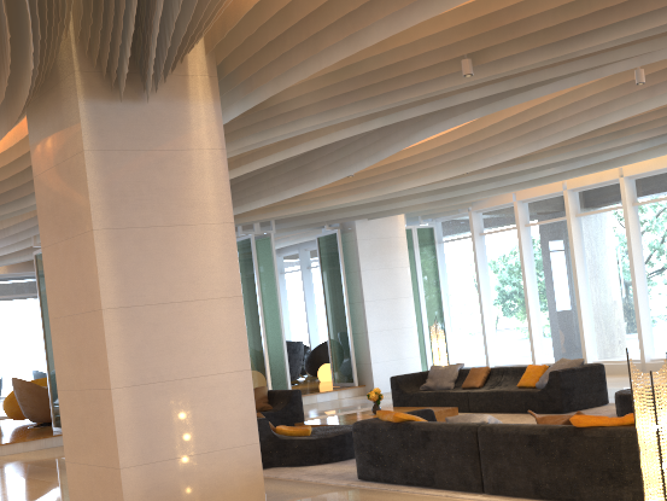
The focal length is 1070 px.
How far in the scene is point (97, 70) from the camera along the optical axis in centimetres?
861

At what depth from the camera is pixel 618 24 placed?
8.33 m

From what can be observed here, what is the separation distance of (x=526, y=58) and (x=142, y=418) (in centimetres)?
429

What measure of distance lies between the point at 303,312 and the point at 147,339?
19928mm

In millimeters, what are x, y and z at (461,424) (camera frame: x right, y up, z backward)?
(1079, -1465, -8934)

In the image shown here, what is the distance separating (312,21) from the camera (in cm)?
786

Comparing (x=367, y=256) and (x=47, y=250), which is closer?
(x=47, y=250)

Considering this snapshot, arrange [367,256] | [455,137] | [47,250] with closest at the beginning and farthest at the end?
[47,250], [455,137], [367,256]

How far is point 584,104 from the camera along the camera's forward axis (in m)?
12.4

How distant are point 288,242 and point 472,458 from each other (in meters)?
17.6

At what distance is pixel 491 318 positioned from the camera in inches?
876

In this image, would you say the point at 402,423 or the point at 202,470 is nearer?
the point at 202,470

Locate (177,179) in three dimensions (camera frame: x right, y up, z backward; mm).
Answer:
(-1277, 581, -8882)

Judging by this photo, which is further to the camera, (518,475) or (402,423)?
(402,423)

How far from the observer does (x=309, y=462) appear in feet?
38.3

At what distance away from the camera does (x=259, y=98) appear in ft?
30.3

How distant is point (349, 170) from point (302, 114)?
402 centimetres

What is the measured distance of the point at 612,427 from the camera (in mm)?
7552

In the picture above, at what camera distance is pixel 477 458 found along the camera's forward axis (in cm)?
872

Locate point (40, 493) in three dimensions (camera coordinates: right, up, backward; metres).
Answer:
(-3.36, -2.78, -12.25)

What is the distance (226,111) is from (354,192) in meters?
7.81

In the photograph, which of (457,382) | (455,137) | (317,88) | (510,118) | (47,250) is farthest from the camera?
(457,382)

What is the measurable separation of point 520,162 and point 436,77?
677 cm
